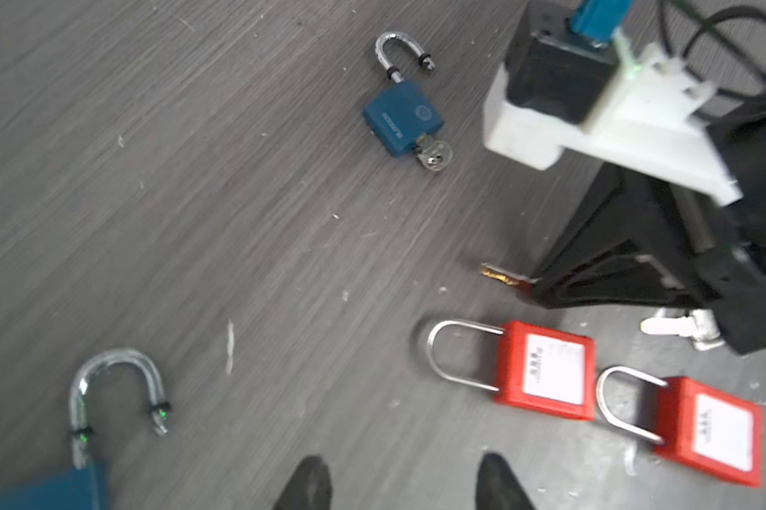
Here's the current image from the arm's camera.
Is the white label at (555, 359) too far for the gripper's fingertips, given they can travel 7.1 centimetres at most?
yep
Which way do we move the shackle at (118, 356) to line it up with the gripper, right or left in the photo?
right
